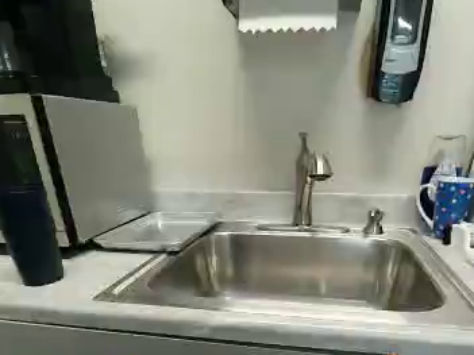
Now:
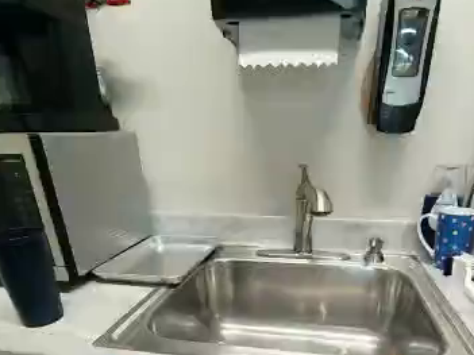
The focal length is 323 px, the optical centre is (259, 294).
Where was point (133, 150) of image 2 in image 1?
[134, 122]
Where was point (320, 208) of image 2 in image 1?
[319, 171]
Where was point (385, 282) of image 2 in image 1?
[385, 253]
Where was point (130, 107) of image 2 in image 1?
[130, 83]
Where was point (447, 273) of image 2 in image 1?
[446, 242]
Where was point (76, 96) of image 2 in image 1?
[77, 63]
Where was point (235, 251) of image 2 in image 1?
[235, 226]
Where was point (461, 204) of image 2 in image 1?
[459, 174]
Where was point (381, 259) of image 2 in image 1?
[381, 231]
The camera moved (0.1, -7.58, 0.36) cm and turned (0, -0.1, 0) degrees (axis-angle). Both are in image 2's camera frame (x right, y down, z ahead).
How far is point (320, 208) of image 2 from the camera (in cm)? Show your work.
In image 1: (319, 171)
Lens distortion: small
Without the rotation = (319, 171) rotated by (0, 0.1, 0) degrees = (320, 171)
Disparity in y = 171 − 208 = -37 px
Pixels from centre = 171 − 294 = -123 px
Depth = (focal length × move down − pixels from centre × move ahead) / disparity = (323 × (-7.58) − (-123) × 0.36) / (-37) = (-2448.34 − (-44.28)) / (-37) = -2404.06 / (-37) = 65.0 cm
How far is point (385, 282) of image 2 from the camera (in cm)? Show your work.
In image 1: (385, 253)
Lens distortion: small
Without the rotation = (385, 253) rotated by (0, 0.1, 0) degrees = (386, 253)
Disparity in y = 253 − 282 = -29 px
Pixels from centre = 253 − 294 = -41 px
Depth = (focal length × move down − pixels from centre × move ahead) / disparity = (323 × (-7.58) − (-41) × 0.36) / (-29) = (-2448.34 − (-14.76)) / (-29) = -2433.58 / (-29) = 83.9 cm
